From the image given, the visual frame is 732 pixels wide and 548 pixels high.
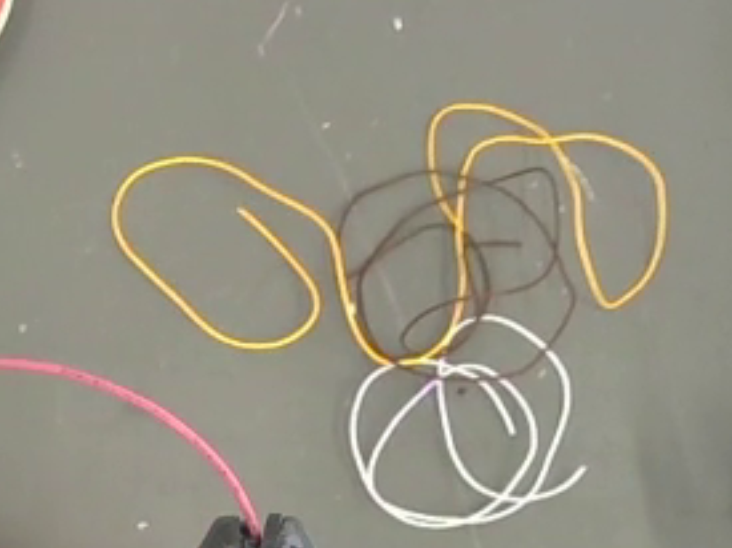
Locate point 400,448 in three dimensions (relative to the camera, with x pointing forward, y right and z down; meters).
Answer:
(0.528, 0.017, 0.089)

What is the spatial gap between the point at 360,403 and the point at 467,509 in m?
0.077

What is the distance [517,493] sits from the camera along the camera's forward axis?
0.545m

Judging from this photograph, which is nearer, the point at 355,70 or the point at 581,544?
the point at 581,544

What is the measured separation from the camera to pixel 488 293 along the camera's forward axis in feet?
1.931

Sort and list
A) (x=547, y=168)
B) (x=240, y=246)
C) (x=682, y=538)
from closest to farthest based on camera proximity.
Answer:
(x=240, y=246), (x=682, y=538), (x=547, y=168)

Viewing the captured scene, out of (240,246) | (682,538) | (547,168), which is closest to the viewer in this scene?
(240,246)

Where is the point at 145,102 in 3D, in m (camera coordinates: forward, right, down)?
(0.549, -0.116, -0.089)

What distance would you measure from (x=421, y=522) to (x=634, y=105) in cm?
32.0

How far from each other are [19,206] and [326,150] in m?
0.172

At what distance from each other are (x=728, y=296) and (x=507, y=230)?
6.02 inches

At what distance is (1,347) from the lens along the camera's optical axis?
1.525 feet

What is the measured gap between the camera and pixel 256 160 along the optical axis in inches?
22.14

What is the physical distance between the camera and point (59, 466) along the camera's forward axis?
1.489 feet

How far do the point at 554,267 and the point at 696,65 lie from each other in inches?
8.09

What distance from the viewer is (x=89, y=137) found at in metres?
0.527

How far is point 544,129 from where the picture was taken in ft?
2.144

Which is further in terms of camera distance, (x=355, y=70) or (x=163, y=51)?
(x=355, y=70)

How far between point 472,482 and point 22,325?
0.783ft

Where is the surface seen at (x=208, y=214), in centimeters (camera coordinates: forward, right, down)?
(53.7, -8.1, -3.0)

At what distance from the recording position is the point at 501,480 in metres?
0.545

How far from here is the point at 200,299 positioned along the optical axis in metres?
0.516
